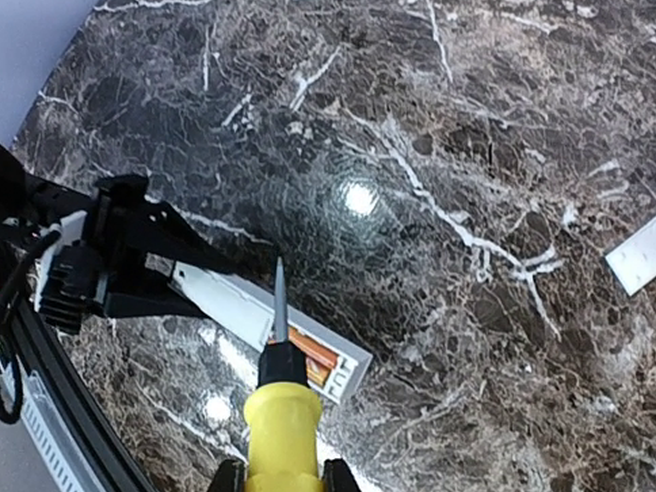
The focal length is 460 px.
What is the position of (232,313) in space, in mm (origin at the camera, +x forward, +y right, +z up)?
(287, -60, -43)

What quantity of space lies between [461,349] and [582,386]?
83 millimetres

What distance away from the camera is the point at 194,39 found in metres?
0.46

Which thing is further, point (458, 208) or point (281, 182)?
point (281, 182)

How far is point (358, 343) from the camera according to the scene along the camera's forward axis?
31.6cm

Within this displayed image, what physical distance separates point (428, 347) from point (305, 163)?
0.562 feet

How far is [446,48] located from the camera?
13.16 inches

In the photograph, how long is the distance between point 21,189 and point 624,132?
40.9 cm

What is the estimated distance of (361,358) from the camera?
252 millimetres

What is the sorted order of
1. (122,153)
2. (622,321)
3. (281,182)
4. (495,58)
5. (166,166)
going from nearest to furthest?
(622,321), (495,58), (281,182), (166,166), (122,153)

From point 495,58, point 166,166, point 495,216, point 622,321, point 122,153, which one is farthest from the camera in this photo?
point 122,153

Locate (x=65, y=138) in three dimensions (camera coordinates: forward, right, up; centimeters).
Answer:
(53.5, -34.5, 14.3)

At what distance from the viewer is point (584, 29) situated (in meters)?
0.29

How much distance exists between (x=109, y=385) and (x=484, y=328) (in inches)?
13.65

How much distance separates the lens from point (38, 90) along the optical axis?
61.7 centimetres

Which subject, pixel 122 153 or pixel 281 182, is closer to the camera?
pixel 281 182

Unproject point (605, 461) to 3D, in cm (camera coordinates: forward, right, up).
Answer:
(23.1, 17.3, -13.0)

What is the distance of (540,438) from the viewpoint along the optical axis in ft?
0.83

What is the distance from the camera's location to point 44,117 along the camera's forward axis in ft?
1.90

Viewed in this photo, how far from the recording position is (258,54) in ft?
1.36

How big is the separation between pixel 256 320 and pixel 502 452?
0.18 metres

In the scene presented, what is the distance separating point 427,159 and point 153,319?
0.897 feet

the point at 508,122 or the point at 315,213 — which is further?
the point at 315,213
